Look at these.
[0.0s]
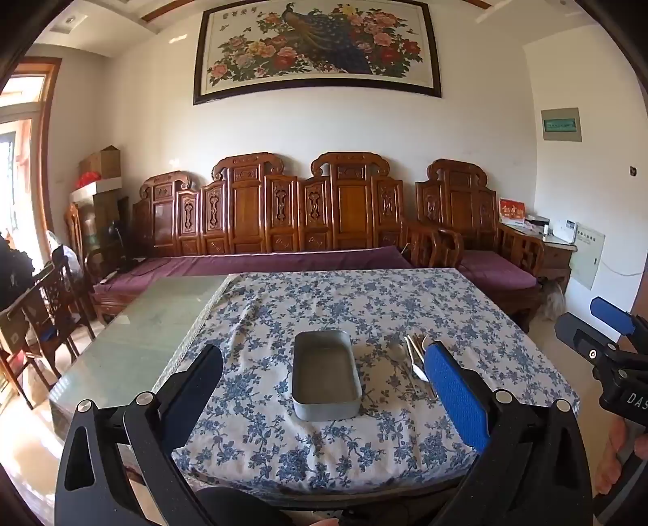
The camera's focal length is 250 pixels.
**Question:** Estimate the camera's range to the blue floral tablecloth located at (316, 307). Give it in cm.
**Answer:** Around 75.1 cm.

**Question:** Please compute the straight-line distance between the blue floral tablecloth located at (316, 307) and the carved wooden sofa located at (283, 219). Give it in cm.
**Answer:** I get 99.5 cm.

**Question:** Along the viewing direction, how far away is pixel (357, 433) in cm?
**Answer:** Maybe 36.4 cm.

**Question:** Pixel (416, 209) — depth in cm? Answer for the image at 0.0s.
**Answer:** About 159.9 cm from the camera.

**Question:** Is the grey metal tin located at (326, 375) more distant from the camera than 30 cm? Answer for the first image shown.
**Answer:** yes

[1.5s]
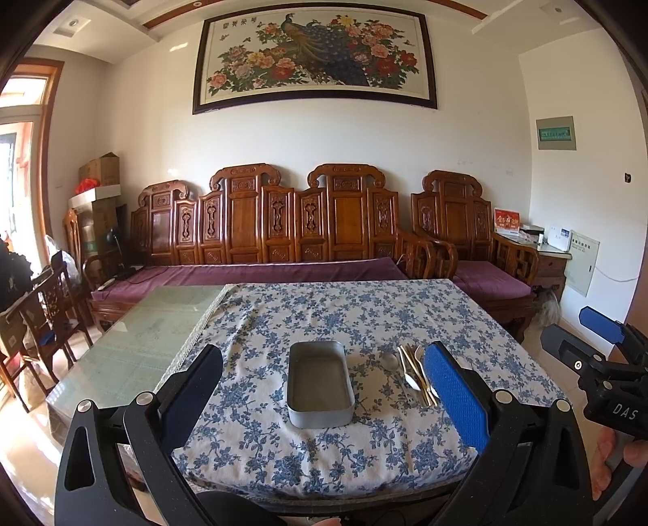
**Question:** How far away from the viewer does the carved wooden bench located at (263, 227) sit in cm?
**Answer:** Its depth is about 161.8 cm.

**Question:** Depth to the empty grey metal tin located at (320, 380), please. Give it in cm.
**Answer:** Maybe 51.3 cm.

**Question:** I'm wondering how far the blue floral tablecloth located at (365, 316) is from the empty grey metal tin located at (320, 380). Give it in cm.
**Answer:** Straight line: 31.2 cm.

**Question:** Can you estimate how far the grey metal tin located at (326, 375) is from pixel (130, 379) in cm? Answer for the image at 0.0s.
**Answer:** About 48.2 cm.

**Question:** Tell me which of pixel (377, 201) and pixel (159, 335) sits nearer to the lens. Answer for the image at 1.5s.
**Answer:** Closer: pixel (159, 335)

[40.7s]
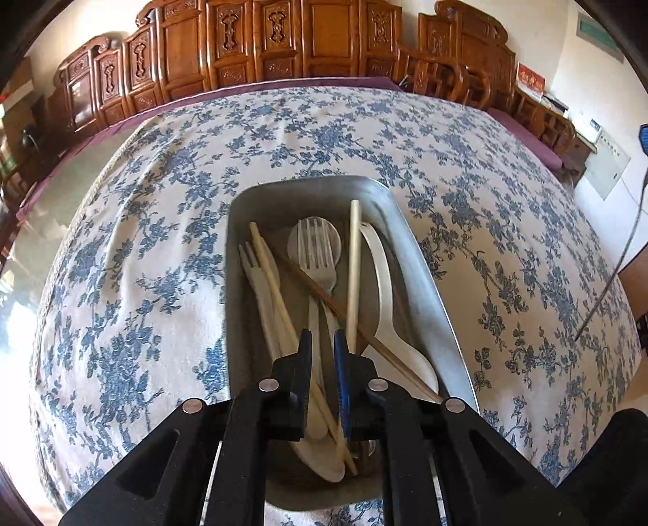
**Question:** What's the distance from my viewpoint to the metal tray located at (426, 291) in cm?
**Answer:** 14.6 cm or so.

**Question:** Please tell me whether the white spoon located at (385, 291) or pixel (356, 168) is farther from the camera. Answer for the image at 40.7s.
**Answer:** That would be pixel (356, 168).

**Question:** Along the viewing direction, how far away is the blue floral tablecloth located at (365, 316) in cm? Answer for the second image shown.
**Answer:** About 77.4 cm from the camera.

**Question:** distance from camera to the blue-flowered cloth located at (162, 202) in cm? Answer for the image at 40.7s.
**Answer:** It's about 24.7 cm away.

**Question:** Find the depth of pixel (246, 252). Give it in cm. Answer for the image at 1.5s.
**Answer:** Around 163.8 cm.

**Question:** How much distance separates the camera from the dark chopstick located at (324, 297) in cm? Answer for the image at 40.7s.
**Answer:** Depth: 17.4 cm.

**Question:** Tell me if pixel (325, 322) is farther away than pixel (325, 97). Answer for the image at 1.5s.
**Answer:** no

